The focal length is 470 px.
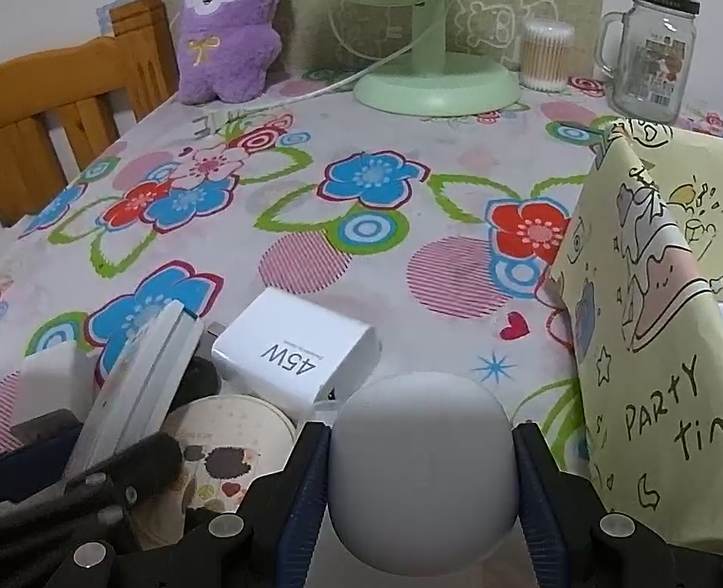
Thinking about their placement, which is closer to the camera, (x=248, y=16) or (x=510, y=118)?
(x=510, y=118)

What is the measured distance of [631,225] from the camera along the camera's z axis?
12.3cm

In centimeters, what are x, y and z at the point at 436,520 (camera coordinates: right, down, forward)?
(1.6, 5.0, 9.5)

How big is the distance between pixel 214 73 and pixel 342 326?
412mm

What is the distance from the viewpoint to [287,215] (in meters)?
0.302

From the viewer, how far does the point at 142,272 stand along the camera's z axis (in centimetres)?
27.8

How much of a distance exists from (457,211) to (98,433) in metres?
0.233

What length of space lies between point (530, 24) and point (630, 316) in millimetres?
438

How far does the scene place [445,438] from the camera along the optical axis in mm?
104

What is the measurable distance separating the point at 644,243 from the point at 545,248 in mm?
145

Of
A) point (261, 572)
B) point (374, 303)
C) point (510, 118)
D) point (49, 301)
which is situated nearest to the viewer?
point (261, 572)

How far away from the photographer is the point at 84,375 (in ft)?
0.673

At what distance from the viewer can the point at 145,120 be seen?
0.502m

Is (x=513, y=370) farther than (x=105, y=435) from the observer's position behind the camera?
Yes

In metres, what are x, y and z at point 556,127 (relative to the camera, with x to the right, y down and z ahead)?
(0.171, -0.153, 0.380)

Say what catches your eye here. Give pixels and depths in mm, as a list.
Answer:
- open box (668, 405): 91 mm
- rounded white case (419, 480): 99 mm

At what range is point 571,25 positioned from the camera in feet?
1.373

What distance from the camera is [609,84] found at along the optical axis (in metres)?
0.480
